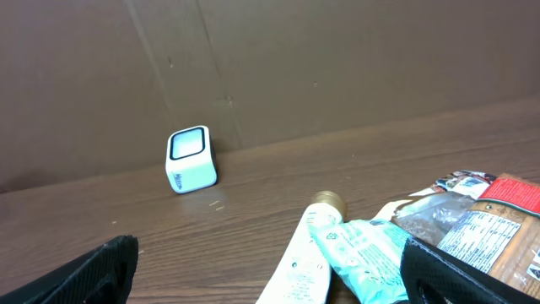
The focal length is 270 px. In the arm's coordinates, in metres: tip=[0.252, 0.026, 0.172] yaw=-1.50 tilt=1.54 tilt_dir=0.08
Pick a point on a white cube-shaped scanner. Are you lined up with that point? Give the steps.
White cube-shaped scanner: pixel (190, 163)
Where the gripper would land if lowered vertically: below the picture
Error right in the picture ~ -0.187 m
Error up in the picture ~ 0.381 m
Picture right, in the arm's axes = (cos(yaw), sin(yaw)) = (cos(-1.50), sin(-1.50)) = (0.071, -0.997)
Picture up, in the arm's axes = (-sin(yaw), cos(yaw)) = (0.997, 0.071)
Move = error right * picture right + error up * picture up = -0.187 * (0.071, -0.997) + 0.381 * (0.997, 0.071) = (0.367, 0.213) m
Goal = tip + move = (0.252, 0.026) + (0.367, 0.213) = (0.619, 0.239) m
Length of the move = sqrt(0.367**2 + 0.213**2) = 0.424 m
Lined up (within 0.02 m)? 0.424 >= 0.02, so no
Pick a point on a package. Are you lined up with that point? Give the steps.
Package: pixel (492, 240)
Where the gripper would land if lowered vertically: below the picture
Error right in the picture ~ 0.162 m
Error up in the picture ~ 0.104 m
Picture right, in the arm's axes = (cos(yaw), sin(yaw)) = (cos(-1.50), sin(-1.50)) = (0.071, -0.997)
Picture up, in the arm's axes = (-sin(yaw), cos(yaw)) = (0.997, 0.071)
Move = error right * picture right + error up * picture up = 0.162 * (0.071, -0.997) + 0.104 * (0.997, 0.071) = (0.115, -0.154) m
Goal = tip + move = (0.252, 0.026) + (0.115, -0.154) = (0.367, -0.128) m
Length of the move = sqrt(0.115**2 + (-0.154)**2) = 0.192 m
Lined up (within 0.02 m)? 0.192 >= 0.02, so no
